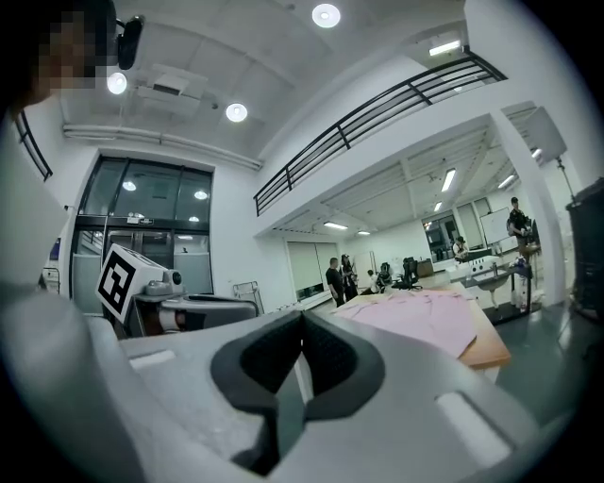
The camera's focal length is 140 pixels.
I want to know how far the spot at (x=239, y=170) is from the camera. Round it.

419 centimeters

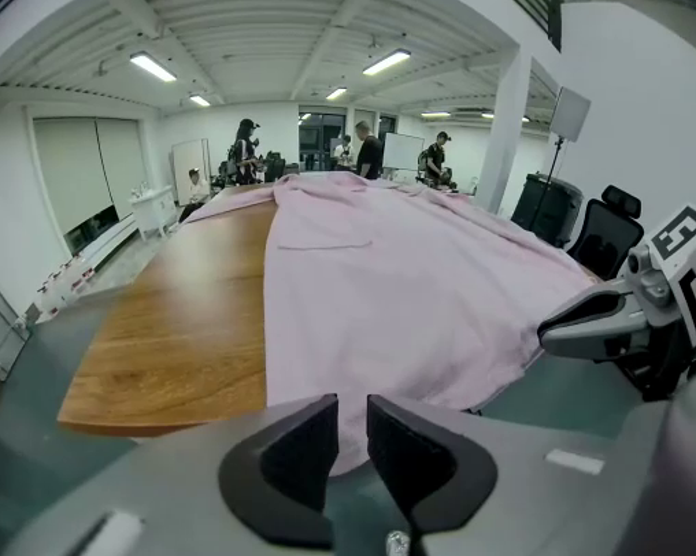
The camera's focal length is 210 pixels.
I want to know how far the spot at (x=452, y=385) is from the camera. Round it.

15 centimeters

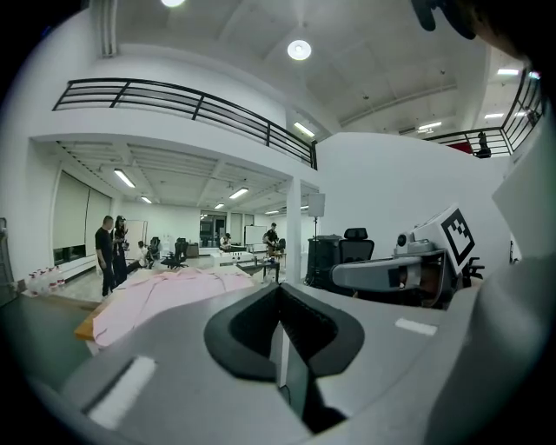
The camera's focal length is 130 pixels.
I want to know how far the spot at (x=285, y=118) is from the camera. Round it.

321 centimeters

